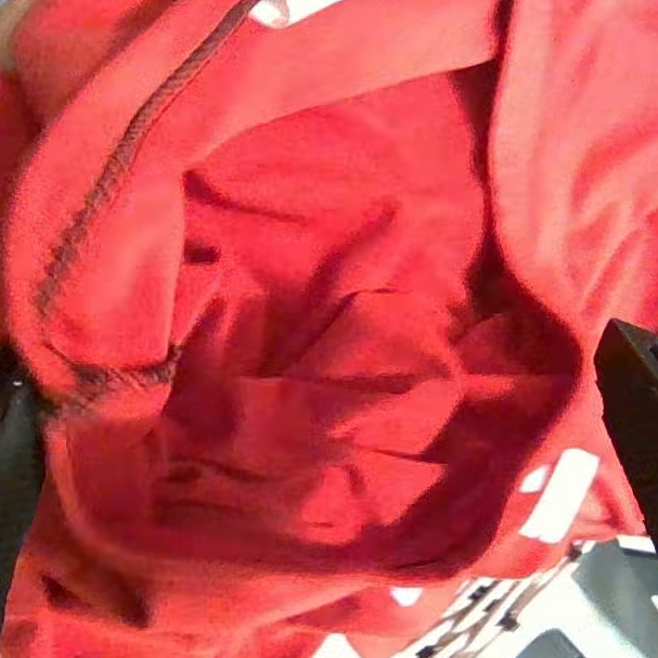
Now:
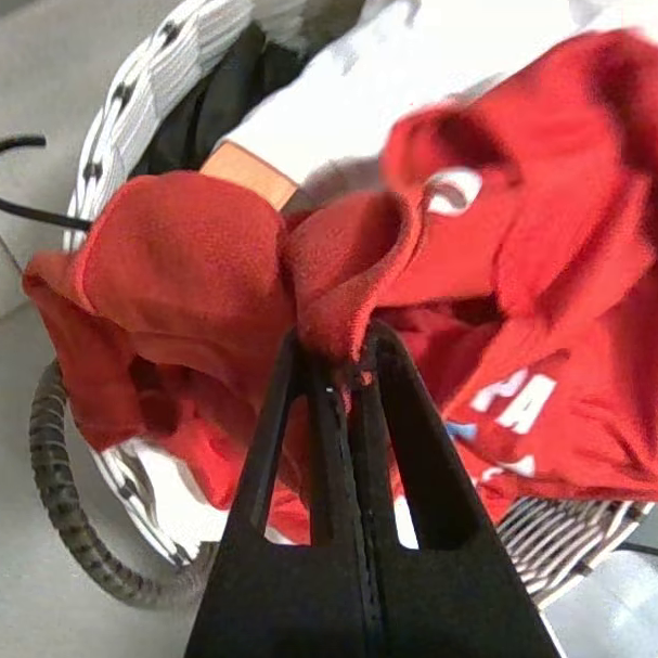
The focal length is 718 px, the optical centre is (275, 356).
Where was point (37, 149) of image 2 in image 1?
out of view
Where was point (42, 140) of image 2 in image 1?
out of view
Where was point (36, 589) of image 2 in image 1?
out of view
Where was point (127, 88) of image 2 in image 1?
out of view
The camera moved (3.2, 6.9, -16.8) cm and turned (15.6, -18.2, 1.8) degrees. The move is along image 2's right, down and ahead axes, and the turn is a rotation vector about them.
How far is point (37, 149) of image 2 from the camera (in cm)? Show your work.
Same point in image 1: out of view, so can't triangulate
Estimated depth ≈ 67.1 cm
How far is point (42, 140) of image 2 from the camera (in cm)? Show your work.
Same point in image 1: out of view, so can't triangulate
Estimated depth ≈ 67.2 cm
